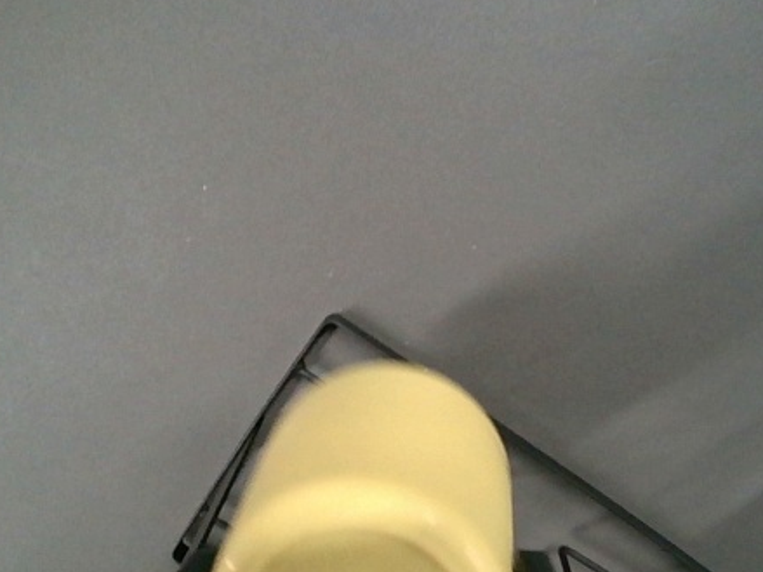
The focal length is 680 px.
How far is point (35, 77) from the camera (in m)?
0.254
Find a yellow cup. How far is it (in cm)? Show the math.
Pixel: (360, 565)
Edge pixels: (214, 563), (513, 563)
Size in pixels = 513 - 214 = 299 px
Actual size ≈ 5.8 cm
Depth = focal length * actual size / size in pixels = 680 * 5.8 / 299 = 13.2 cm
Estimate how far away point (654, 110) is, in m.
0.262
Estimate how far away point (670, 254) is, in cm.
27.6
